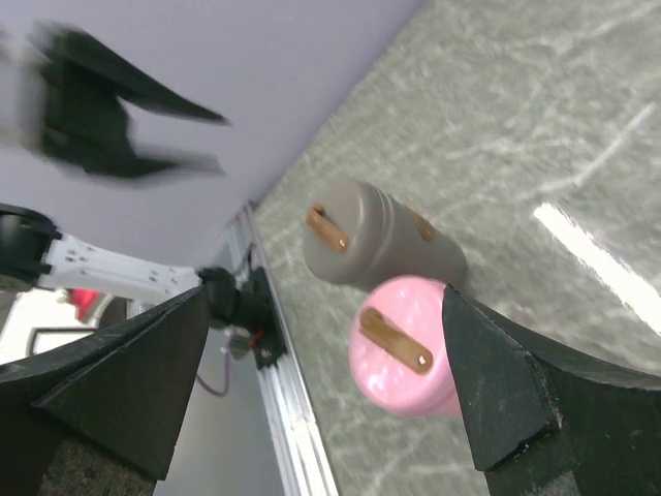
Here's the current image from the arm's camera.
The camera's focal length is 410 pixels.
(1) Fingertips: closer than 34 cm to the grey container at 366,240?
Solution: yes
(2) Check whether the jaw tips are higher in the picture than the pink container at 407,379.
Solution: Yes.
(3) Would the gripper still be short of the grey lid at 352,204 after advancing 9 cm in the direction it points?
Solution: yes
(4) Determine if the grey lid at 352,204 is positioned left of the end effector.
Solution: no
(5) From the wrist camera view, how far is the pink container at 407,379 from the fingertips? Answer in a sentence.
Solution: That's about 17.8 cm.
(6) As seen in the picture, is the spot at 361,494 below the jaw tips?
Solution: Yes.
